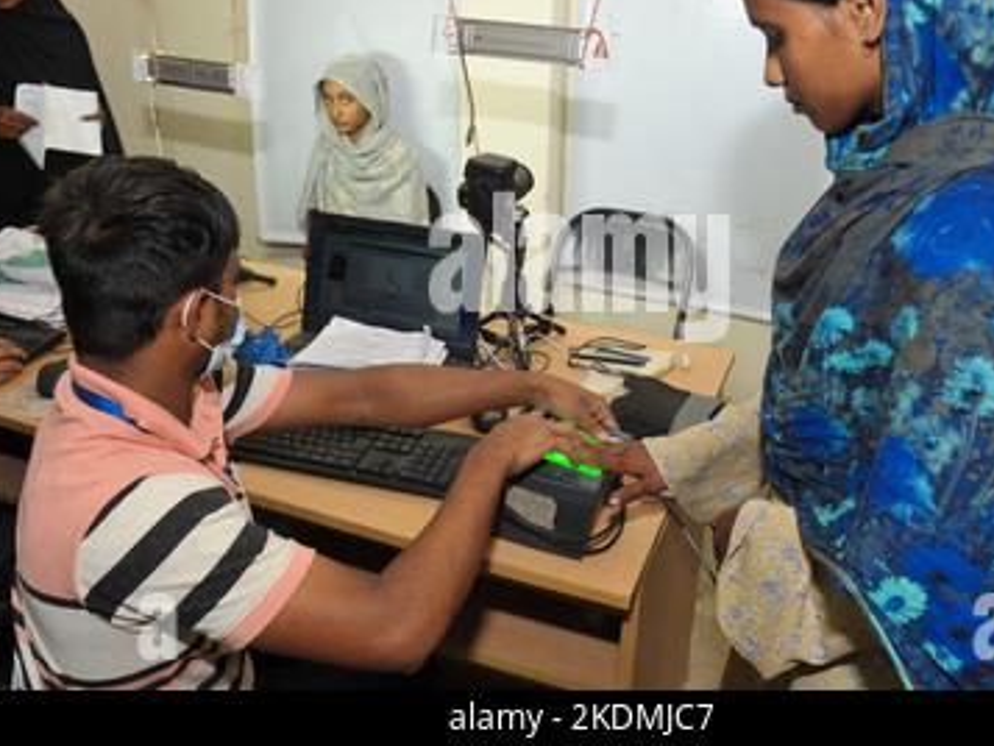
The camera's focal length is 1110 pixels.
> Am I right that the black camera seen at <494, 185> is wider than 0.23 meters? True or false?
false
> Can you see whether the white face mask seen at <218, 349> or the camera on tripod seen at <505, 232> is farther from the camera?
the camera on tripod
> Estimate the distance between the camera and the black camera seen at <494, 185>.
1.96 meters
